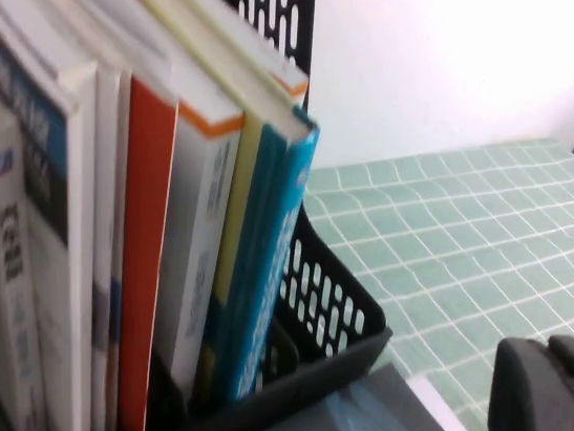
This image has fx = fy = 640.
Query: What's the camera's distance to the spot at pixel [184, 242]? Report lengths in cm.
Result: ~29.0 centimeters
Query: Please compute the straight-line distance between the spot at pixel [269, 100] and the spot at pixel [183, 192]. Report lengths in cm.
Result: ~5.3 centimeters
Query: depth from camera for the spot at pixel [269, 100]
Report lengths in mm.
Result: ~260 millimeters
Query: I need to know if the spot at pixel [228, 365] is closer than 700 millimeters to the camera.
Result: Yes
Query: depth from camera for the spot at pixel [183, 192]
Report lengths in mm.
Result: ~272 millimeters
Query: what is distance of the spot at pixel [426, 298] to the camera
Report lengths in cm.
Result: ~62.2 centimeters
